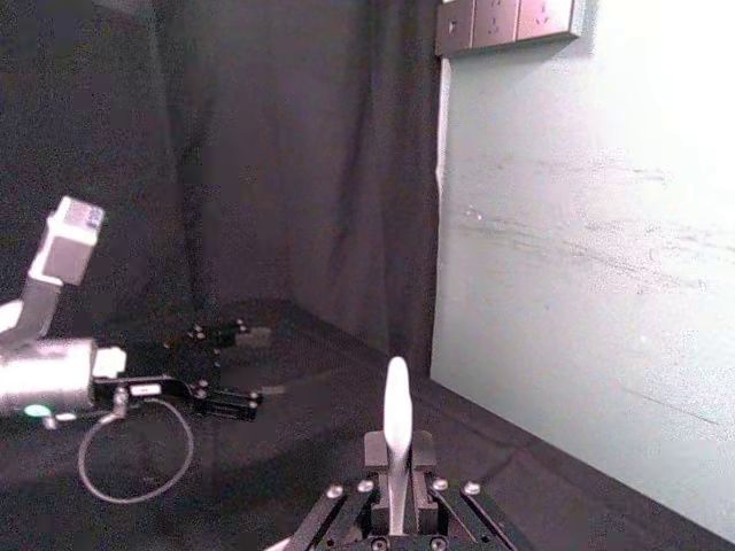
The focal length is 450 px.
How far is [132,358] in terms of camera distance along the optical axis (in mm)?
391

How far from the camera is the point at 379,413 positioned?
21.21 inches

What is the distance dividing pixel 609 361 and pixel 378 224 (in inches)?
19.56

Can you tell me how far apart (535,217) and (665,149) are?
8.66 inches

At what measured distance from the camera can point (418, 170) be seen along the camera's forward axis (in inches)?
36.08

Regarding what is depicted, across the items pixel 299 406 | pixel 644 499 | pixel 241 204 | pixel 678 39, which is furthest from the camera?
pixel 241 204

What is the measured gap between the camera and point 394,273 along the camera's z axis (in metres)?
0.980

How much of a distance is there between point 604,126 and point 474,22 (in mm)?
293

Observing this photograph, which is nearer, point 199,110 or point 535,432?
point 199,110

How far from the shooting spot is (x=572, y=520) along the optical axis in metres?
0.389

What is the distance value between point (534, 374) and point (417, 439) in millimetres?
774

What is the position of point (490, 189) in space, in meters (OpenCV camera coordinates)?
(0.236, -0.165, 0.860)

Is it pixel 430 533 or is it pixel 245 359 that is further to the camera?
pixel 245 359

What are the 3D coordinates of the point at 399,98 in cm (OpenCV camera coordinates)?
(6.3, -34.9, 88.0)

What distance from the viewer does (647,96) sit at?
2.075 ft

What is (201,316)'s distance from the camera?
33.58 inches

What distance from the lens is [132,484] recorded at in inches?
16.53

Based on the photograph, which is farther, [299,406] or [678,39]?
[678,39]

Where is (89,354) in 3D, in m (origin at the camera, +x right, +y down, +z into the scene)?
(-0.223, 0.062, 0.360)

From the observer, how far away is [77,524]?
1.241 ft

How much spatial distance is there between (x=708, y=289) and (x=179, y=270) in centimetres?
85.0

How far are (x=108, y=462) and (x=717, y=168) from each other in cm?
80.2

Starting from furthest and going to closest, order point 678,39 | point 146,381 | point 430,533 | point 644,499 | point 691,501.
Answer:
point 691,501 → point 678,39 → point 644,499 → point 146,381 → point 430,533
